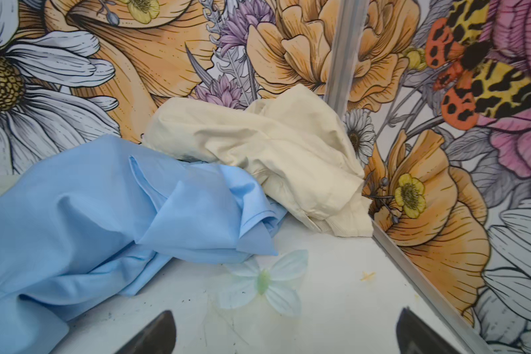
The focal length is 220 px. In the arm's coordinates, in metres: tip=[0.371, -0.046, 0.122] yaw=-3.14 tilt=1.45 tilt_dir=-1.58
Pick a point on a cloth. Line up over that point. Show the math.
Cloth: at (109, 209)
Spot straight below the gripper: below the image
Offset right in the image ≈ -0.134 m
Offset up in the image ≈ 0.088 m
Image right, in the arm's axes = (cos(yaw), sin(yaw)) = (cos(-3.14), sin(-3.14)) = (-1.000, -0.002)
Image up, in the arm's axes = (-sin(yaw), cos(yaw)) = (0.002, -1.000)
Move = offset right · image right + offset up · image up = -0.134 · (-1.000, -0.002) + 0.088 · (0.002, -1.000) = (0.134, -0.088) m
Target = tip + move = (0.371, -0.046) + (0.134, -0.088) = (0.505, -0.134) m
Distance to move = √(0.134² + (-0.088)²) = 0.160 m
Lined up before the move (within 0.02 m)? 0.160 ≥ 0.02, so no
